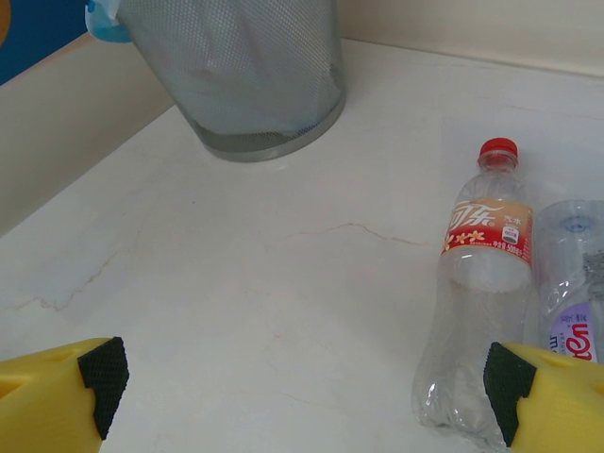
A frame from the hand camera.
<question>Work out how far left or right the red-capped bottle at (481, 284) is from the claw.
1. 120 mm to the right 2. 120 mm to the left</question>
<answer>1</answer>
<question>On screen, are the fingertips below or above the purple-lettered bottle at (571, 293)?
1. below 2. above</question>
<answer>1</answer>
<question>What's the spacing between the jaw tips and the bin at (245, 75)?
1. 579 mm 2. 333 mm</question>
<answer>2</answer>
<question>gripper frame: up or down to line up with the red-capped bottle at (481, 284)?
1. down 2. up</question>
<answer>1</answer>
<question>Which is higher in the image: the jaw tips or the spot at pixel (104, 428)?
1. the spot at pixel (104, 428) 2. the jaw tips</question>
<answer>2</answer>
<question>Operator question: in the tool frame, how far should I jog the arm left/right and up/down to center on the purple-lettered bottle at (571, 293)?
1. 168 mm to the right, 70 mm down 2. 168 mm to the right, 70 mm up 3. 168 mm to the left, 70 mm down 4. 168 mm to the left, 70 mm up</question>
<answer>1</answer>
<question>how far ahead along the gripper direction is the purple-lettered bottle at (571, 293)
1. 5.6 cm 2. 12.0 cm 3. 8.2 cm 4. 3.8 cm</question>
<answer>2</answer>
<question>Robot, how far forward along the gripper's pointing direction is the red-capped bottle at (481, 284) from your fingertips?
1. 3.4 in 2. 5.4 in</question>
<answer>2</answer>
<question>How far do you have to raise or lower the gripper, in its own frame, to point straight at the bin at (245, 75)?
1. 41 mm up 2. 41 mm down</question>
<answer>1</answer>
